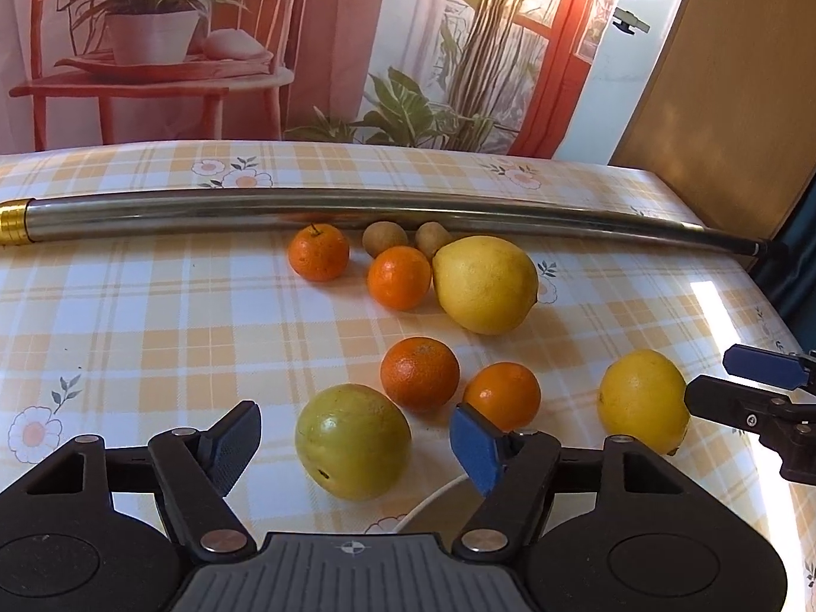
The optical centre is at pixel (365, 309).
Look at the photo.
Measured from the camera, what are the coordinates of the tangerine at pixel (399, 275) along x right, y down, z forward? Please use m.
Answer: 0.025, -0.016, 0.236
